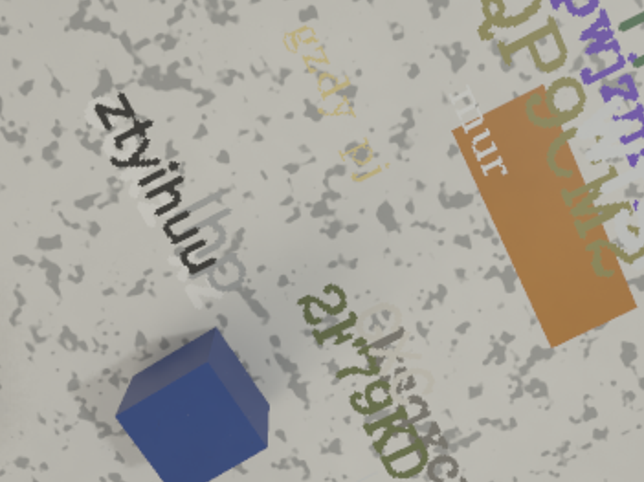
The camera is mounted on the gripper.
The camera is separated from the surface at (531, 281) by 28.1 cm.
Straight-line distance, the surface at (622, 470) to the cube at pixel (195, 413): 14.6 cm.
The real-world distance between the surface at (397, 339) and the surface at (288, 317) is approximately 3.5 cm.
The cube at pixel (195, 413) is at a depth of 25.3 cm.
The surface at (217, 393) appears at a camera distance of 25.2 cm.
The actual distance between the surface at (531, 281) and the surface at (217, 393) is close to 10.4 cm.
